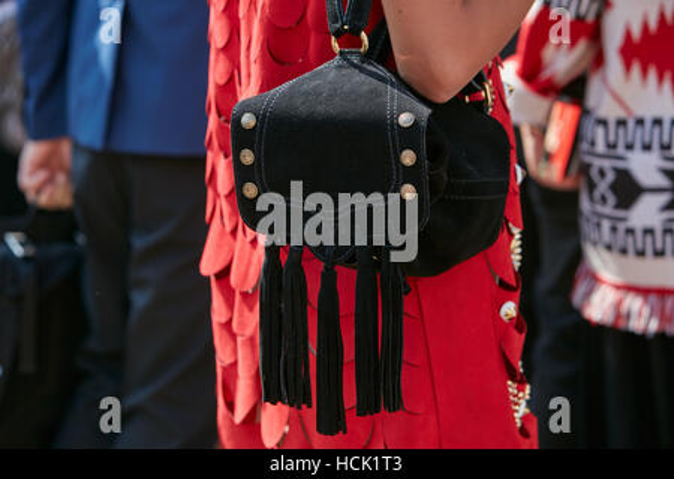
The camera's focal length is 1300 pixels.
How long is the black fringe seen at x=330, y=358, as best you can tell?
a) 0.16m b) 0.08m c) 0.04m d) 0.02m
a
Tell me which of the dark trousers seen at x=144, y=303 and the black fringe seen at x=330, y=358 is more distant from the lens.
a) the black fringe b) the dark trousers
b
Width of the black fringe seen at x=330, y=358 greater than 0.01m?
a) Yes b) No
a
